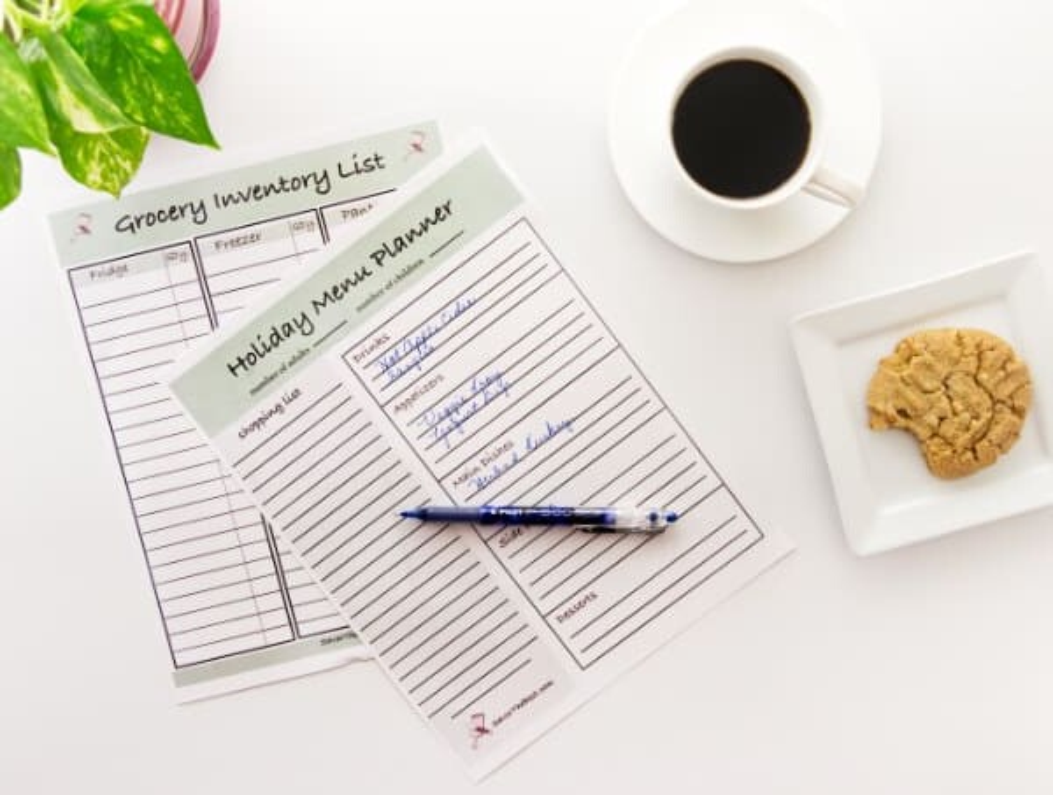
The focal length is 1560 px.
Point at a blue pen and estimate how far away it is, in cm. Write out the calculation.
Position in the image: (548, 516)
Endpoints: (401, 513), (674, 520)
Size in pixels = sqrt((674 - 401)**2 + (520 - 513)**2) = 273 px
Actual size ~ 14.7 cm
Depth = focal length * actual size / size in pixels = 1560 * 14.7 / 273 = 84.0 cm
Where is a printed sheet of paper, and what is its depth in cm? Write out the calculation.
Position in the image: (467, 429)
Endpoints: (325, 265), (620, 671)
Size in pixels = sqrt((620 - 325)**2 + (671 - 265)**2) = 502 px
Actual size ~ 27.1 cm
Depth = focal length * actual size / size in pixels = 1560 * 27.1 / 502 = 84.2 cm
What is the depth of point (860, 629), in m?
0.84
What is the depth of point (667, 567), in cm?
84.3
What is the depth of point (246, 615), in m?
0.85
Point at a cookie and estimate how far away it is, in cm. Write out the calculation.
Position in the image: (953, 397)
Endpoints: (874, 374), (1025, 416)
Size in pixels = sqrt((1025 - 874)**2 + (416 - 374)**2) = 157 px
Actual size ~ 8.1 cm
Depth = focal length * actual size / size in pixels = 1560 * 8.1 / 157 = 80.5 cm
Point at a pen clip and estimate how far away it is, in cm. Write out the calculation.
Position in the image: (622, 529)
Endpoints: (578, 529), (664, 530)
Size in pixels = sqrt((664 - 578)**2 + (530 - 529)**2) = 86 px
Actual size ~ 4.6 cm
Depth = focal length * actual size / size in pixels = 1560 * 4.6 / 86 = 83.4 cm
